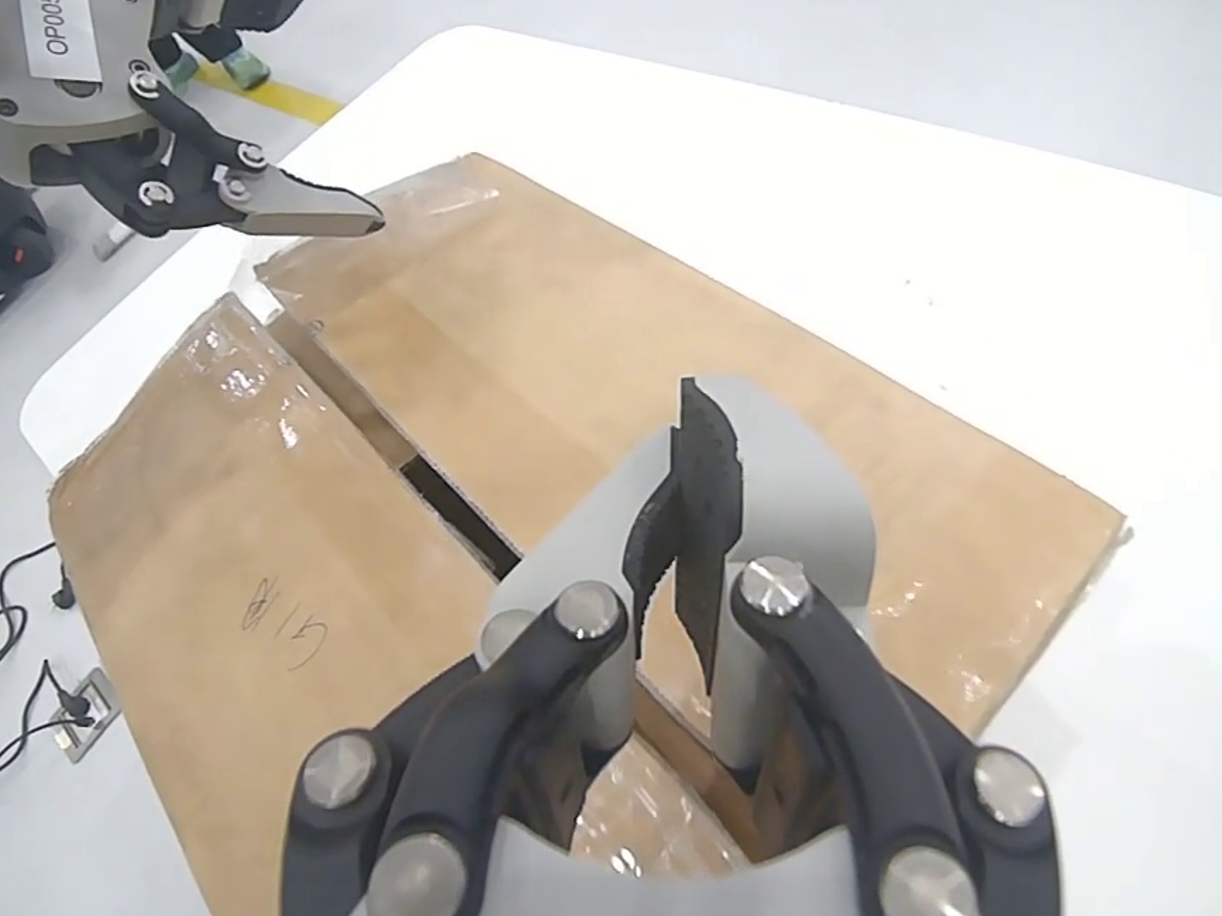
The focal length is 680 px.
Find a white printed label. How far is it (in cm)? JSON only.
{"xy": [57, 30], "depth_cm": 18.6}
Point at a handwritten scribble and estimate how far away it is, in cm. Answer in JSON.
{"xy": [282, 613], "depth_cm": 20.6}
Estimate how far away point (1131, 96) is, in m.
1.315
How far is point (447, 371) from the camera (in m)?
0.239
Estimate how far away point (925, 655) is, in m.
0.161
